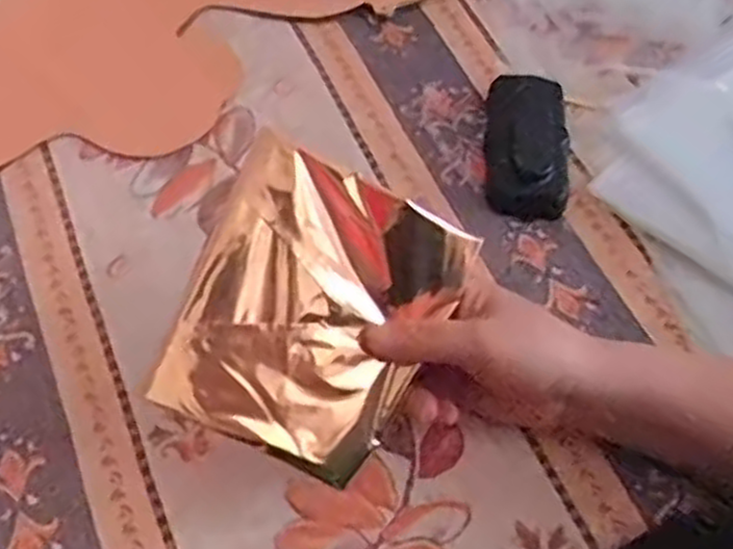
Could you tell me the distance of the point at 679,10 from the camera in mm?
583

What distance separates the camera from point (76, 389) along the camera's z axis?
1.470ft

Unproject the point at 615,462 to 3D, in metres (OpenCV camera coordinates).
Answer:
(0.129, 0.097, 0.419)

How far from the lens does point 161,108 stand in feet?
1.818

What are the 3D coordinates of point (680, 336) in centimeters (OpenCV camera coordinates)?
(17.8, 3.5, 46.0)

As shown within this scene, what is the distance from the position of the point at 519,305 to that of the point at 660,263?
0.417 feet

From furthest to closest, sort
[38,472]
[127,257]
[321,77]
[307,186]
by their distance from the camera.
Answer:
[321,77], [127,257], [38,472], [307,186]

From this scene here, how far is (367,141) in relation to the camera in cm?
53.3

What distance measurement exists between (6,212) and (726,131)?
1.502ft

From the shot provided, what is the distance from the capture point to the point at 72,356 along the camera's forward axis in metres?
0.457

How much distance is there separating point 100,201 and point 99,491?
18.0 centimetres

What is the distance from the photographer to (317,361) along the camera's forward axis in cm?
39.0

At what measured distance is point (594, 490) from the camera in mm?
417

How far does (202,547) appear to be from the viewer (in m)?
0.407

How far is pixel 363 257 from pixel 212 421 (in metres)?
0.103

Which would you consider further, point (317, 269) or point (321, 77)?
point (321, 77)

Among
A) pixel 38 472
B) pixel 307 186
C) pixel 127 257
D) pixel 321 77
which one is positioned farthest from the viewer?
pixel 321 77

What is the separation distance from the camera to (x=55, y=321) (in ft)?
1.536

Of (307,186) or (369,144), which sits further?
(369,144)

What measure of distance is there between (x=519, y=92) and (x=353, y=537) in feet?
0.986

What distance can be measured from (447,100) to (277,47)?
0.125 m

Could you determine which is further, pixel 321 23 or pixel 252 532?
pixel 321 23

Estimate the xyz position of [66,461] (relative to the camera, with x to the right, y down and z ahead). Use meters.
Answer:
(-0.155, 0.096, 0.428)
